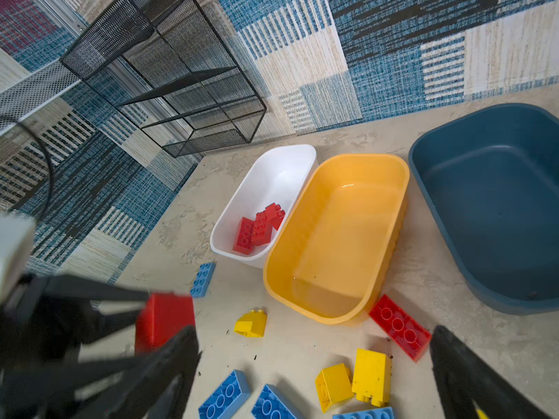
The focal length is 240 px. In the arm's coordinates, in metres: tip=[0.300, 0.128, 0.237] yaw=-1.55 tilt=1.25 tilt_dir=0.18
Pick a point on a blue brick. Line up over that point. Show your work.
Blue brick: at (231, 395)
Going straight down, the gripper lands at: (405, 401)
Error right in the picture ≈ -0.210 m
Error up in the picture ≈ 0.014 m
Picture right, in the arm's axes = (cos(yaw), sin(yaw)) = (cos(-1.55), sin(-1.55)) = (0.021, -1.000)
Picture up, in the arm's axes = (-sin(yaw), cos(yaw)) = (1.000, 0.021)
Move = error right × picture right + error up × picture up = -0.210 × (0.021, -1.000) + 0.014 × (1.000, 0.021) = (0.010, 0.210) m
Target = tip + move = (0.300, 0.128) + (0.010, 0.210) = (0.310, 0.338) m
Length of the move = √(0.010² + 0.210²) = 0.210 m
Lined up to begin with (within 0.02 m)? 0.210 ≥ 0.02, so no
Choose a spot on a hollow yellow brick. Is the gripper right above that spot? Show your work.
Hollow yellow brick: at (371, 386)
Going straight down, the gripper lands at: (405, 401)
Error right in the picture ≈ -0.026 m
Error up in the picture ≈ 0.011 m
Picture right, in the arm's axes = (cos(yaw), sin(yaw)) = (cos(-1.55), sin(-1.55)) = (0.021, -1.000)
Picture up, in the arm's axes = (-sin(yaw), cos(yaw)) = (1.000, 0.021)
Move = error right × picture right + error up × picture up = -0.026 × (0.021, -1.000) + 0.011 × (1.000, 0.021) = (0.010, 0.026) m
Target = tip + move = (0.300, 0.128) + (0.010, 0.026) = (0.310, 0.154) m
Length of the move = √(0.010² + 0.026²) = 0.028 m
Lined up (within 0.02 m)? 0.028 ≥ 0.02, so no
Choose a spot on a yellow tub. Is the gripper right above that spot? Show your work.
Yellow tub: at (331, 252)
Going straight down, the gripper lands at: (405, 401)
Error right in the picture ≈ -0.067 m
Error up in the picture ≈ 0.181 m
Picture right, in the arm's axes = (cos(yaw), sin(yaw)) = (cos(-1.55), sin(-1.55)) = (0.021, -1.000)
Picture up, in the arm's axes = (-sin(yaw), cos(yaw)) = (1.000, 0.021)
Move = error right × picture right + error up × picture up = -0.067 × (0.021, -1.000) + 0.181 × (1.000, 0.021) = (0.180, 0.071) m
Target = tip + move = (0.300, 0.128) + (0.180, 0.071) = (0.480, 0.199) m
Length of the move = √(0.180² + 0.071²) = 0.193 m
Lined up (within 0.02 m)? 0.193 ≥ 0.02, so no
